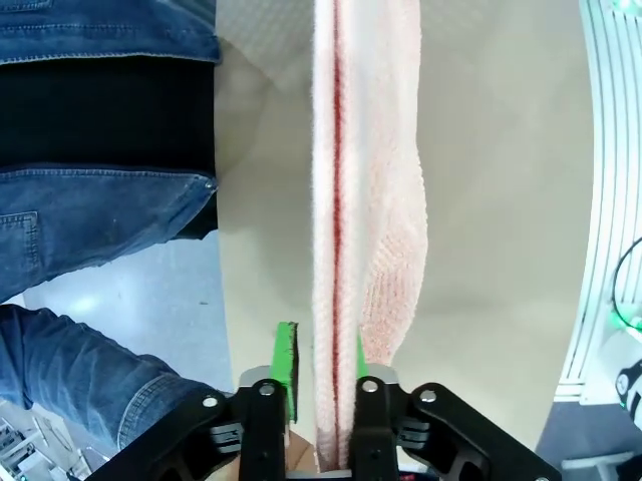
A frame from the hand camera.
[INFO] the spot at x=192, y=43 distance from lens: 45 centimeters
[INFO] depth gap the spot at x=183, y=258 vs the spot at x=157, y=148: 128 centimeters
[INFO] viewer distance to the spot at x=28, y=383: 32 centimeters
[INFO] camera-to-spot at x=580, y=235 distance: 44 centimeters
